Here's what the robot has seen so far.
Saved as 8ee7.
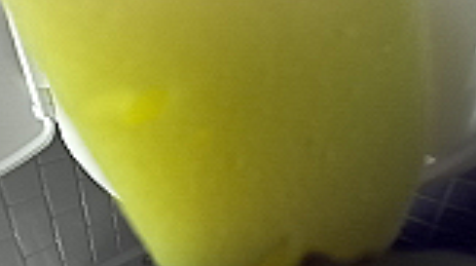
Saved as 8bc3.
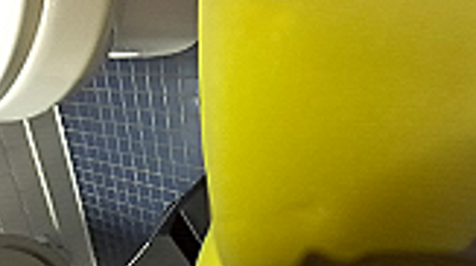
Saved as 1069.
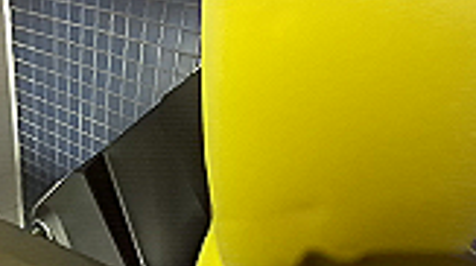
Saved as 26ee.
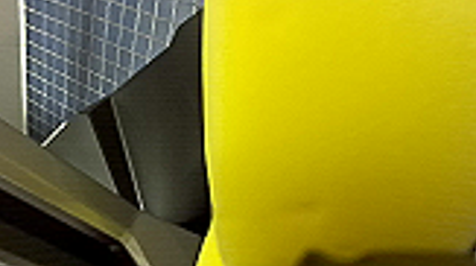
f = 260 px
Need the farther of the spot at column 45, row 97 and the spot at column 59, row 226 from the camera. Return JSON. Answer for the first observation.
{"result": "spot at column 59, row 226"}
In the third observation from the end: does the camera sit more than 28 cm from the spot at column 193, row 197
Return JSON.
{"result": true}
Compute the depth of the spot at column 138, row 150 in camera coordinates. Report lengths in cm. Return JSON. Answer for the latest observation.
{"result_cm": 39.5}
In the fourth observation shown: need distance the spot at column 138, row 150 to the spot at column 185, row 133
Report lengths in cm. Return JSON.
{"result_cm": 10.7}
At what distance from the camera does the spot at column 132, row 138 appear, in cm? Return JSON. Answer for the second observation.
{"result_cm": 79.6}
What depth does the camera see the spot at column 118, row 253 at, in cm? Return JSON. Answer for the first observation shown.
{"result_cm": 87.8}
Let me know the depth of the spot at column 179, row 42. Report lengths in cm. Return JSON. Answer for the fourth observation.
{"result_cm": 30.1}
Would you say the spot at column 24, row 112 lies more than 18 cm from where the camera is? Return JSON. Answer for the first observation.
{"result": true}
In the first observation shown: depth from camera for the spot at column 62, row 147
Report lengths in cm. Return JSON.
{"result_cm": 66.6}
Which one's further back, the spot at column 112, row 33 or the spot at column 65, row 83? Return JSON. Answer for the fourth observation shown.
{"result": "spot at column 65, row 83"}
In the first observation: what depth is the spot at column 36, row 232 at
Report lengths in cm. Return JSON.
{"result_cm": 66.2}
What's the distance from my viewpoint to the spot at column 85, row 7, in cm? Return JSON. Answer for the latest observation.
{"result_cm": 69.0}
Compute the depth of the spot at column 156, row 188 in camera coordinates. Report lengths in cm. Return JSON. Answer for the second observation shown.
{"result_cm": 82.9}
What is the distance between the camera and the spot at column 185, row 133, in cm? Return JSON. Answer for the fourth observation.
{"result_cm": 33.7}
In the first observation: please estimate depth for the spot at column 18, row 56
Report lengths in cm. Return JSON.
{"result_cm": 33.1}
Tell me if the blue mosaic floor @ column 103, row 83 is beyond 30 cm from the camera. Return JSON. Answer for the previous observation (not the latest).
{"result": true}
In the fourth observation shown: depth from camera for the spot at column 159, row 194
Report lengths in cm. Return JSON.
{"result_cm": 37.9}
